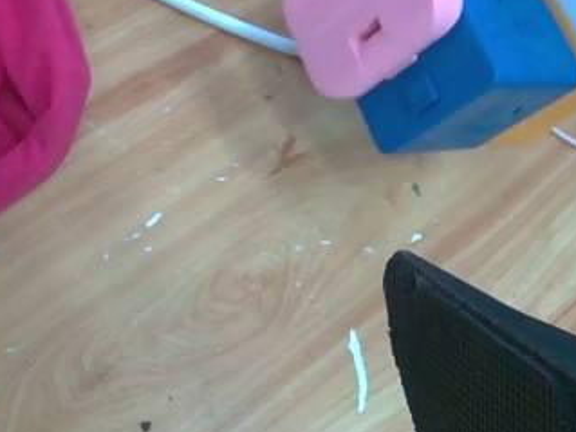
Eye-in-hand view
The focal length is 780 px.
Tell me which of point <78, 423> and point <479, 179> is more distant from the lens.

Point <479, 179> lies farther out.

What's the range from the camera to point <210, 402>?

About 31.2 cm.

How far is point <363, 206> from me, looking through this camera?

I'd say 37.5 cm.

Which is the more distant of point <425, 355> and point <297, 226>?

point <297, 226>

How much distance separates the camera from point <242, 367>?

Its depth is about 32.2 cm.

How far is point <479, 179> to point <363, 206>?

My estimate is 6.9 cm.

